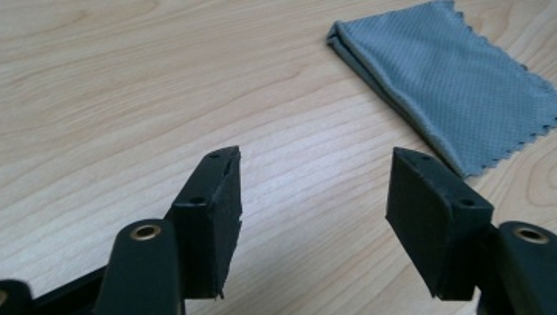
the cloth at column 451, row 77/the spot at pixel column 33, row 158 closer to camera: The spot at pixel column 33, row 158
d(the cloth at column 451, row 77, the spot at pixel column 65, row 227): 22.8 cm
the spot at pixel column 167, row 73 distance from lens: 18.0 cm
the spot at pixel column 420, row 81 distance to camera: 20.7 cm
